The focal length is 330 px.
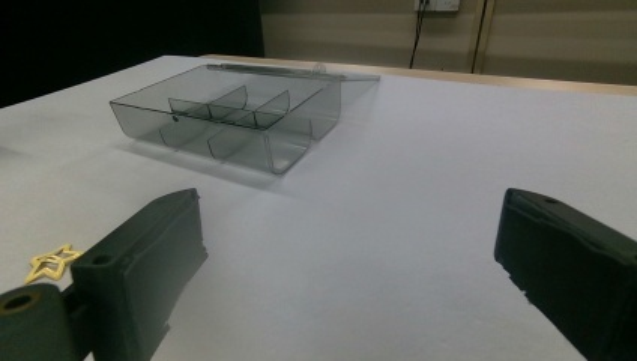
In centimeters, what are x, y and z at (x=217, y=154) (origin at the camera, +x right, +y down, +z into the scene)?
(-8.3, -2.1, 26.8)

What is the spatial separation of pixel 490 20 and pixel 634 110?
3.648ft

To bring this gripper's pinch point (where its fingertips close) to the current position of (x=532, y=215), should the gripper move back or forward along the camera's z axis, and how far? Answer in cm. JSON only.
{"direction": "back", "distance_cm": 3.6}

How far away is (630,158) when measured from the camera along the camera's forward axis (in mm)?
234

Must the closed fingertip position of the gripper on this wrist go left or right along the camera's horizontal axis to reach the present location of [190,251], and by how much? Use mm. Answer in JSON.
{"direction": "left", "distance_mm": 41}

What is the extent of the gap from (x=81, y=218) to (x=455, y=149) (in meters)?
0.29

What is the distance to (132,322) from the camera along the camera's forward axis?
61 millimetres

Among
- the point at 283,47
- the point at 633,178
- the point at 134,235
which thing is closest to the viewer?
the point at 134,235

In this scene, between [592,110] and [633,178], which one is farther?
[592,110]

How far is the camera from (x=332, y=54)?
160.3 centimetres

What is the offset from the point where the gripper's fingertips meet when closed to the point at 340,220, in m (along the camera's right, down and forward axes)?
(0.005, 0.019, 0.094)

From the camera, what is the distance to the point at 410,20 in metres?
1.33

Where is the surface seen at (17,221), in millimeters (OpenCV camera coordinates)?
(-217, 30, 234)

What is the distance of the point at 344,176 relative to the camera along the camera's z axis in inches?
9.69

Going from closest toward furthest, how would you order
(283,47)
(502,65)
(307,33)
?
1. (502,65)
2. (307,33)
3. (283,47)

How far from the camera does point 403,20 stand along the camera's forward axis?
1.34 meters

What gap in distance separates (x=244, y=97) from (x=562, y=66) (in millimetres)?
1269

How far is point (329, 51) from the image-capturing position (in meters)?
1.60

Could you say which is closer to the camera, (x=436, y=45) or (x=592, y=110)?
(x=592, y=110)

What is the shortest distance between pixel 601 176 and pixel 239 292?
24.6cm

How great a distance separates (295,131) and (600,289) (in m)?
0.21

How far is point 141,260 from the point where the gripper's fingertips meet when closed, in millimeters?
66

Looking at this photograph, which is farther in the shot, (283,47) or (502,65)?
(283,47)

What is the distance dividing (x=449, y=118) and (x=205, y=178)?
23.1cm

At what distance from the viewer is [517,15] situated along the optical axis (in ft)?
3.78

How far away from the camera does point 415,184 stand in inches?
9.12

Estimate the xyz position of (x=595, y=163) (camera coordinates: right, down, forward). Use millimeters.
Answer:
(199, -12, 233)
